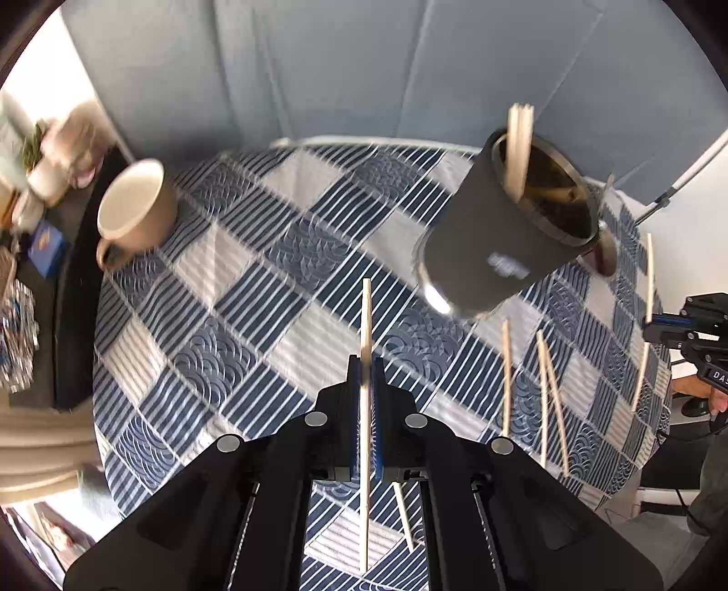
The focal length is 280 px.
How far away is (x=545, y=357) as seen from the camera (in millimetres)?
276

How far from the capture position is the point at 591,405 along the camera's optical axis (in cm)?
26.5

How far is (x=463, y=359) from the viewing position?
0.267 metres

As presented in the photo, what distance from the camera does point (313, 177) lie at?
1.028 ft

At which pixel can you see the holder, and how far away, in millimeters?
(514, 227), 149 millimeters

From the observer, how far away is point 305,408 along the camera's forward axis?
236 millimetres

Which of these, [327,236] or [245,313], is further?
[327,236]

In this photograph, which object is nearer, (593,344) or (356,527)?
(356,527)

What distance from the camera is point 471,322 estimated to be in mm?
280

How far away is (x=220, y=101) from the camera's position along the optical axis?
235 mm

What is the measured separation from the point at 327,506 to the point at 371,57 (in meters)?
0.448

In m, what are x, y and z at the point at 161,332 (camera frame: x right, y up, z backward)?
(-0.208, -0.038, -0.235)

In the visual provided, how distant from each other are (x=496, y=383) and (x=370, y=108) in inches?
13.69

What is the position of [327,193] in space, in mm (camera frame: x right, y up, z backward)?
(-41, 118, -309)

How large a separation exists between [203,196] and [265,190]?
84 mm

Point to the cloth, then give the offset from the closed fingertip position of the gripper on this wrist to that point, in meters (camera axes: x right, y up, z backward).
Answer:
(255, 290), offset (-0.106, 0.040, -0.133)

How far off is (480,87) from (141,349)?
0.488 metres

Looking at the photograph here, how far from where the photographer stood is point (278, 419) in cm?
22.9
